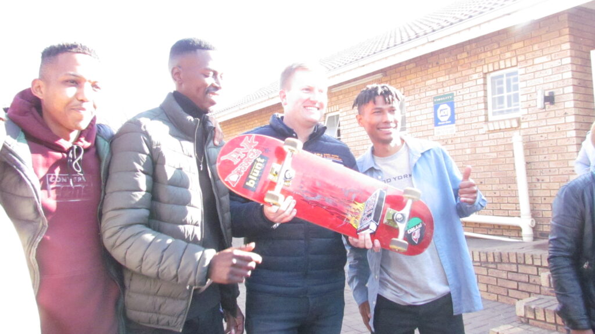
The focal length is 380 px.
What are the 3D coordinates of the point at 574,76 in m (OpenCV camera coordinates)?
(3.43, -1.11, 4.73)

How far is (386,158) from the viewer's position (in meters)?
2.35

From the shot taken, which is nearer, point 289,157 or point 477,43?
point 289,157

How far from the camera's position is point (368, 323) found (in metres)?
2.29

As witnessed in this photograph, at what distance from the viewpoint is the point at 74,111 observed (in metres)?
1.56

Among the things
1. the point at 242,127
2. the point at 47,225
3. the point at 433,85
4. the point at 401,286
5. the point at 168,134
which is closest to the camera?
the point at 47,225

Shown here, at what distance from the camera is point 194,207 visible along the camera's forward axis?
1656 mm

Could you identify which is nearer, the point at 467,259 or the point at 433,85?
the point at 467,259

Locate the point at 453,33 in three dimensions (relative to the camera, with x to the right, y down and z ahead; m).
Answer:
(2.30, -1.97, 5.63)

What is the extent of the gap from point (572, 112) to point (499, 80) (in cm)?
118

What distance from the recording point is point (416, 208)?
2160 millimetres

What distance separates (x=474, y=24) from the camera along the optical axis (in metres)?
5.34

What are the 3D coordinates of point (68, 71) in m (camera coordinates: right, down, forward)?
(-0.94, -0.39, 1.57)

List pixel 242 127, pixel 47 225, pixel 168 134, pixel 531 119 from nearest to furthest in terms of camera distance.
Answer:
pixel 47 225
pixel 168 134
pixel 531 119
pixel 242 127

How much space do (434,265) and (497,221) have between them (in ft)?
12.6

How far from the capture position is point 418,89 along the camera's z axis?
655 cm

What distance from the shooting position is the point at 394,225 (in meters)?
2.18

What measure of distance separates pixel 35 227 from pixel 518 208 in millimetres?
5540

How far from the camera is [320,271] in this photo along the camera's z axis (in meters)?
2.00

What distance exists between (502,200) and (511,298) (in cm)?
163

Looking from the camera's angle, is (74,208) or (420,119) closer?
(74,208)

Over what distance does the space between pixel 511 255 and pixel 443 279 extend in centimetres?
260

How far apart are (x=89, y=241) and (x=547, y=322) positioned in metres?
3.35
